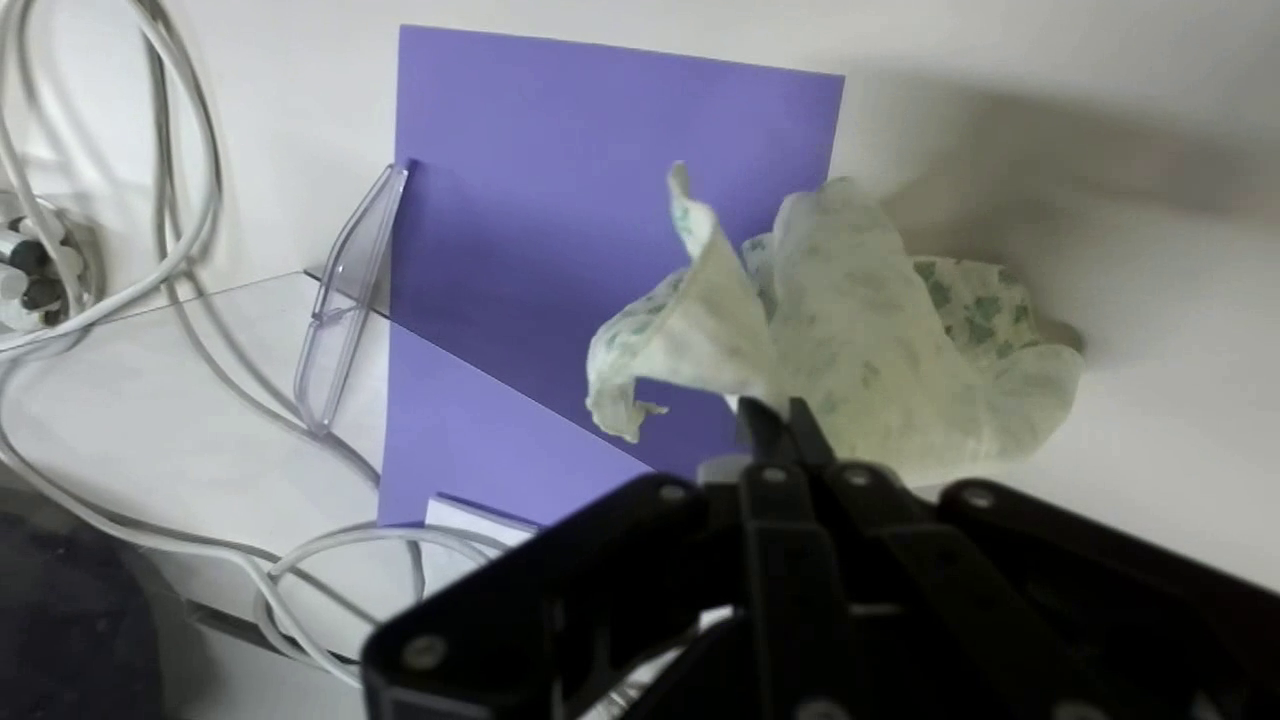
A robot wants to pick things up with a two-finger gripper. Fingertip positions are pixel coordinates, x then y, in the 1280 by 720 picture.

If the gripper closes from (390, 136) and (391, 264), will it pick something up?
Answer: Yes

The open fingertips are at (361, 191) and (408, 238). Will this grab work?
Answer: Yes

